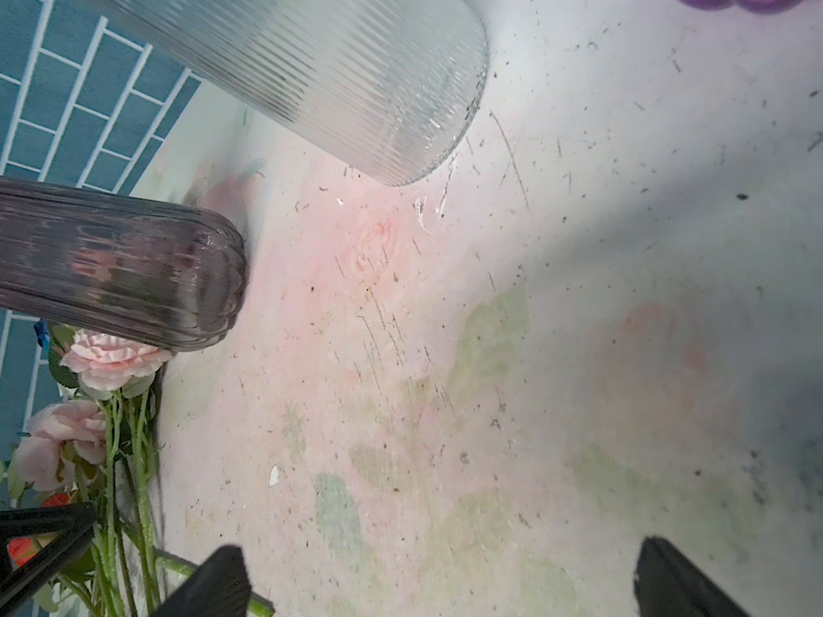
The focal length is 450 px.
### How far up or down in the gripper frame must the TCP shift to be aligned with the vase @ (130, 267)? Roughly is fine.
28 mm down

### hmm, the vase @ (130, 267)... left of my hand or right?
left

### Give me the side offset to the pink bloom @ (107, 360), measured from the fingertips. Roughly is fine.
265 mm left

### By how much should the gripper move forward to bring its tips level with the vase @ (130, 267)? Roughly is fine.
about 211 mm

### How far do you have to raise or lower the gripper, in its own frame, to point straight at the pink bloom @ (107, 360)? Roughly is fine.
120 mm down

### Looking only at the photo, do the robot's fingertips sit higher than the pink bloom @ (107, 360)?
no

